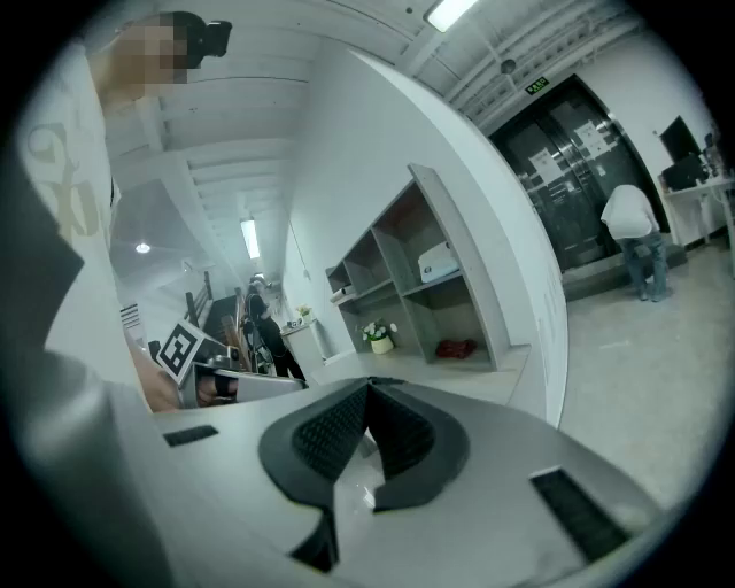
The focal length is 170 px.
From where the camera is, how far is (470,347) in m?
0.53

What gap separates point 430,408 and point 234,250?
3788 mm

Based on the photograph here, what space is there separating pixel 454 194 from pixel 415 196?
0.12 m

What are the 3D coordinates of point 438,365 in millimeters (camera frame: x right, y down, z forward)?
(244, 263, 552)

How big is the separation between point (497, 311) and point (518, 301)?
0.07 metres

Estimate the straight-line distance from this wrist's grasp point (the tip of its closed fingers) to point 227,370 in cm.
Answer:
17.2

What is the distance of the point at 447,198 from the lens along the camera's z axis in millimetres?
459

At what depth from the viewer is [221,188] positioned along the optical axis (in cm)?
157.5

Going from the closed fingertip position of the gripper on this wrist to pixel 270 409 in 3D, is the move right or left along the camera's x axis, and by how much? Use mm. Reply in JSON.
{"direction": "left", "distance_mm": 33}

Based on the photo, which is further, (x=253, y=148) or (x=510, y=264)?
(x=253, y=148)

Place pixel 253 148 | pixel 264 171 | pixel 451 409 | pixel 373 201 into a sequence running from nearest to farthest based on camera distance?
pixel 451 409, pixel 373 201, pixel 253 148, pixel 264 171

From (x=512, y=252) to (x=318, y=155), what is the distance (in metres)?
1.36

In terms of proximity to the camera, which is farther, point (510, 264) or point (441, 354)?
point (441, 354)

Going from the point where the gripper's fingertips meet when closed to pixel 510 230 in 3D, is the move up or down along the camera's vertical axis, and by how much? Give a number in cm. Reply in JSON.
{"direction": "up", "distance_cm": 22.3}

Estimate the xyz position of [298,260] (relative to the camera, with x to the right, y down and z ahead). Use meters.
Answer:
(-0.947, -0.407, 2.237)

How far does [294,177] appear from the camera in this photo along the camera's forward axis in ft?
5.23

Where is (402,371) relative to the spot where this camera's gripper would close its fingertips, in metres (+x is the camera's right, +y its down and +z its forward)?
(0.140, 0.262, 0.522)

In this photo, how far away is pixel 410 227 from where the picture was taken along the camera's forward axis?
64.2 cm

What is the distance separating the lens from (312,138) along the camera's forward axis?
3.510ft

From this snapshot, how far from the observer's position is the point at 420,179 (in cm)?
41.5

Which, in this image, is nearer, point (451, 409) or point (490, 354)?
point (451, 409)

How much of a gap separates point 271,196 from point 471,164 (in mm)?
2550

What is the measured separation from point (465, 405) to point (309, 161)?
1.70 m

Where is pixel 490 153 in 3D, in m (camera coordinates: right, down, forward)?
(0.496, -0.553, 0.502)

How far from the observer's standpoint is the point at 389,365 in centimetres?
72.3

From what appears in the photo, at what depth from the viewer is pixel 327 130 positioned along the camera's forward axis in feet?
2.91

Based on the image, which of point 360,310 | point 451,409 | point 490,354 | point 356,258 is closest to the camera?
point 451,409
